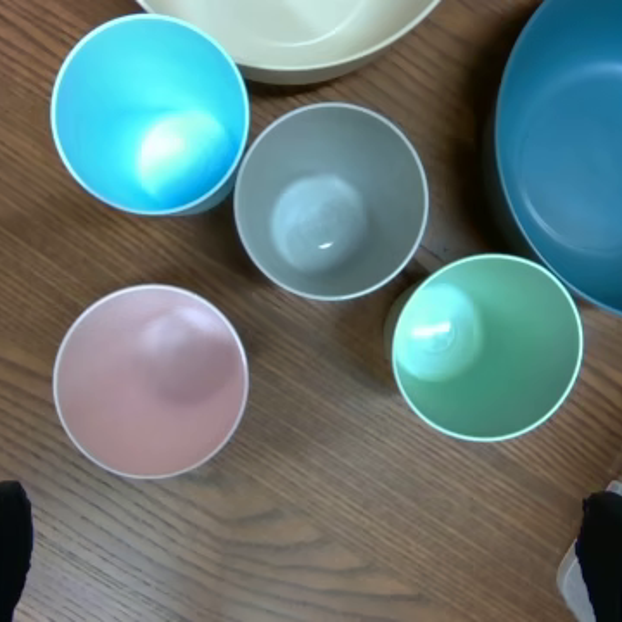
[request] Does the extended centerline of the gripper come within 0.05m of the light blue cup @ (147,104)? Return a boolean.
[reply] False
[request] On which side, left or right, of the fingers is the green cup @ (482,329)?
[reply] Right.
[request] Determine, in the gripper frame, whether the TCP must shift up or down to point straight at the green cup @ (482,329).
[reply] Down.
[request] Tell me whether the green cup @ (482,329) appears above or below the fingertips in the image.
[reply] Above.
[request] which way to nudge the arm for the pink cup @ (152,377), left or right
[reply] Left.
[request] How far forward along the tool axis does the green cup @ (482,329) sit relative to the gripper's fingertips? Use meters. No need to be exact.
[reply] About 0.20m.
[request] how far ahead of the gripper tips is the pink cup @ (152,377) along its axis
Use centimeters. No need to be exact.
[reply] About 18cm.
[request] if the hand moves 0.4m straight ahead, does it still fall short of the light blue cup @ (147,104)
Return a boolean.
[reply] False
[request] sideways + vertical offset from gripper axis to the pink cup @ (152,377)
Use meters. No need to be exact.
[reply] 0.08m to the left / 0.09m down.
